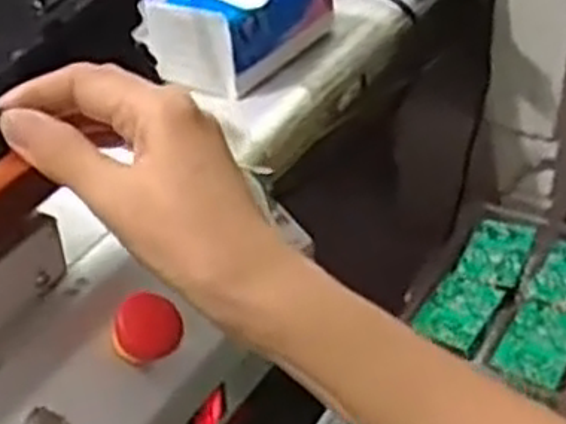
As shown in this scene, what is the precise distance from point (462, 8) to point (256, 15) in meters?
0.306

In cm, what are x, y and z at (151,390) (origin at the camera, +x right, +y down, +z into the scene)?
(-5.7, 7.8, 42.3)

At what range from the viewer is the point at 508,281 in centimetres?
99.3

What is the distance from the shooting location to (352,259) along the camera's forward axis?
127.2 cm

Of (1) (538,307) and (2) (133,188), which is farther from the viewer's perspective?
(1) (538,307)

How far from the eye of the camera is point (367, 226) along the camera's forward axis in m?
1.262

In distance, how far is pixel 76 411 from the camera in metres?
0.397

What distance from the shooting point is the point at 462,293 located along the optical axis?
98.3cm

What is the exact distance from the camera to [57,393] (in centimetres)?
39.7

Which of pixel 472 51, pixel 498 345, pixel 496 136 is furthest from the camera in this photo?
pixel 496 136

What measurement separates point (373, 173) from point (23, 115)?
2.865ft

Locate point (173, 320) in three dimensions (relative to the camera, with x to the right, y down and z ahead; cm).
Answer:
(-4.6, 4.6, 41.3)

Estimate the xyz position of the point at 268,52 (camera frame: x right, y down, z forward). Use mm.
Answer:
(-13, -135, 842)

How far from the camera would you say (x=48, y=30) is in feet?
1.830

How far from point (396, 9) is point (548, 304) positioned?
31.6cm

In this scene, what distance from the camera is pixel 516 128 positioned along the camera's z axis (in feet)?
3.729

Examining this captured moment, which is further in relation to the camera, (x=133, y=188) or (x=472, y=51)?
(x=472, y=51)

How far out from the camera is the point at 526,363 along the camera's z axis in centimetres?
90.8

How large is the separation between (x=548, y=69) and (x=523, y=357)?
326mm

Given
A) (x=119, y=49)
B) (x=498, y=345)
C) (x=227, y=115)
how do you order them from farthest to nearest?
(x=498, y=345) → (x=227, y=115) → (x=119, y=49)

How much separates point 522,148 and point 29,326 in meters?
0.839

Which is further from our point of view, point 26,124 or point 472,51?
point 472,51

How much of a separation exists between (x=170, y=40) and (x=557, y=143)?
0.495 meters
